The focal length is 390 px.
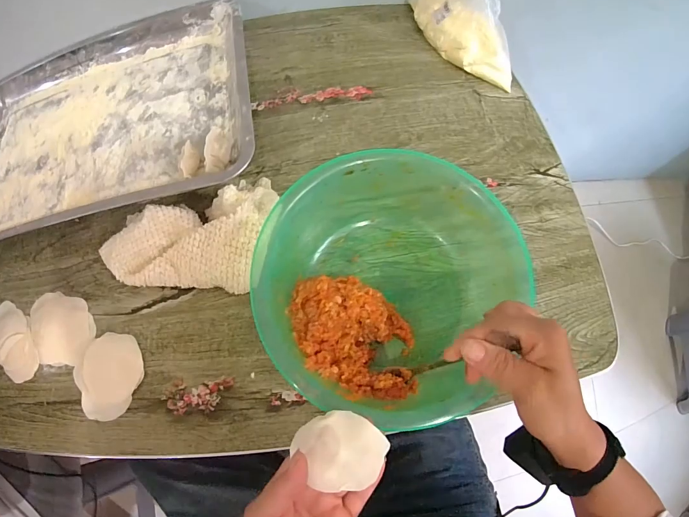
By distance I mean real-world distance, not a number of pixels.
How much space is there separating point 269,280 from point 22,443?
0.35 meters

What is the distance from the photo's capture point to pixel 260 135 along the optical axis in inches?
17.51

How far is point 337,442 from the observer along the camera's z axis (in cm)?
25.5

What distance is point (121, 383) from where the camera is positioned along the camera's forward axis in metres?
0.33

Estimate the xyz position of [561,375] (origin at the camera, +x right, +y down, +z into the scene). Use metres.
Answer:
(0.143, 0.072, 0.219)

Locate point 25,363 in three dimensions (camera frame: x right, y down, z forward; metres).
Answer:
(-0.359, 0.118, 0.326)

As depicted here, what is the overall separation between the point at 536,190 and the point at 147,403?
0.49m

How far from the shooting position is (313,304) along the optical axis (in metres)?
0.34

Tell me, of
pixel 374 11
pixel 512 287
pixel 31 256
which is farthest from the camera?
pixel 374 11

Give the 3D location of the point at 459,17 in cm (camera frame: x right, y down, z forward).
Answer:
(16.9, -33.1, 45.4)

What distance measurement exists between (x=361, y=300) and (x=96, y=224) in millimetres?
321

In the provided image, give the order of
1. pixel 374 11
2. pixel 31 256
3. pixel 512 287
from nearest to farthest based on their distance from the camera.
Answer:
pixel 512 287 < pixel 31 256 < pixel 374 11

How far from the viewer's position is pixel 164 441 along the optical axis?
0.32m

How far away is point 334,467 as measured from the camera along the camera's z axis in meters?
0.26

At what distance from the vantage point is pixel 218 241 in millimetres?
342

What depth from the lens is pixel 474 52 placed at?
0.47 meters

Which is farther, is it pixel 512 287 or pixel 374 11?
pixel 374 11

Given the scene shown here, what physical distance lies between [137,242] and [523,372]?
35.6 centimetres

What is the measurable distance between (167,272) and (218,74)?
290 millimetres

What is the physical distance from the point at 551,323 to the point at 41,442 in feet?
1.62

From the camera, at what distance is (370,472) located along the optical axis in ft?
0.85

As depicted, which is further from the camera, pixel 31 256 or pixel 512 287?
pixel 31 256
